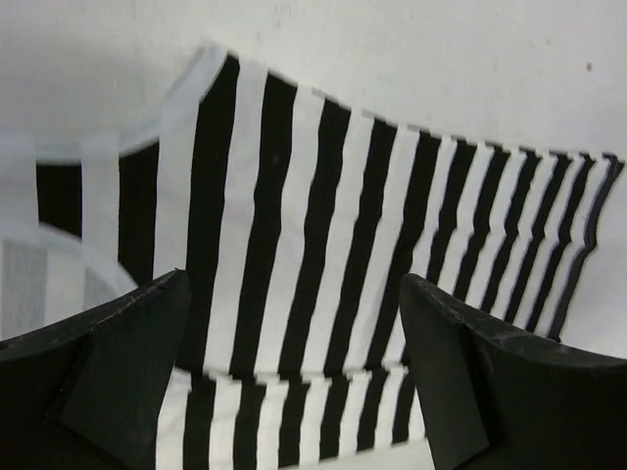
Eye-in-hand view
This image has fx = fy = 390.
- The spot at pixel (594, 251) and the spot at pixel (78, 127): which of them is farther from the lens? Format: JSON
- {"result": "spot at pixel (594, 251)"}
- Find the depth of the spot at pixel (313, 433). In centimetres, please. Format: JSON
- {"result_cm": 33.2}
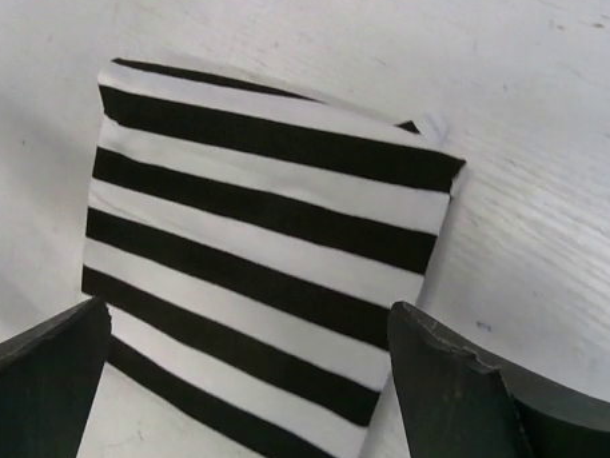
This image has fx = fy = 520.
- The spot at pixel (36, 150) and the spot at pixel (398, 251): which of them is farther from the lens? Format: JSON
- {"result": "spot at pixel (36, 150)"}
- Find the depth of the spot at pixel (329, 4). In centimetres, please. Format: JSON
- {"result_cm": 30.1}
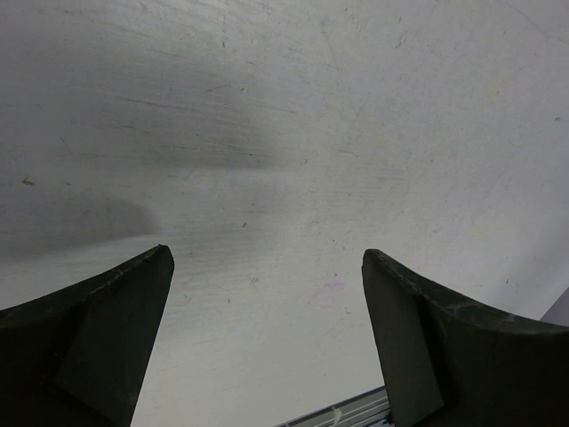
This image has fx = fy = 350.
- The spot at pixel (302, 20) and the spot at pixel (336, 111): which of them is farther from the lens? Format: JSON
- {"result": "spot at pixel (336, 111)"}
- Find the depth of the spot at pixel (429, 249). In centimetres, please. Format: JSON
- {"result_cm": 29.3}
